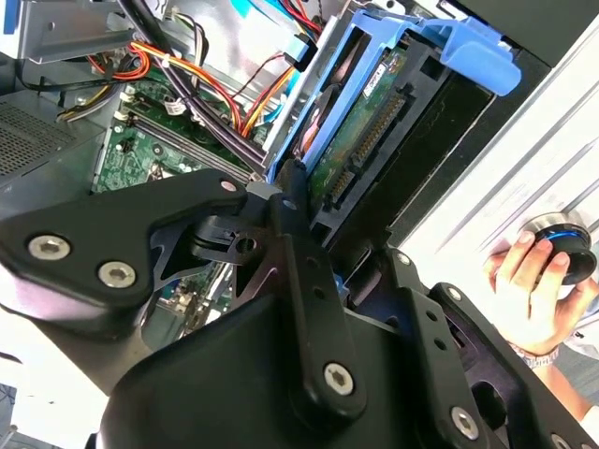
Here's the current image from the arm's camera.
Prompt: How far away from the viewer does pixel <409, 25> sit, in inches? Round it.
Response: Approximately 4 in

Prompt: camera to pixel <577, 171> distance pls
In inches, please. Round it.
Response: Approximately 15 in

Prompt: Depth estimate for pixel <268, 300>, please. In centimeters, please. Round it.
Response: Approximately 8 cm

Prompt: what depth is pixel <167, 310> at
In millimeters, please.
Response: Approximately 446 mm

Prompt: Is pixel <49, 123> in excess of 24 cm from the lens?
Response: Yep

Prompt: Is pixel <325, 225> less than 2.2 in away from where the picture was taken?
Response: Nope

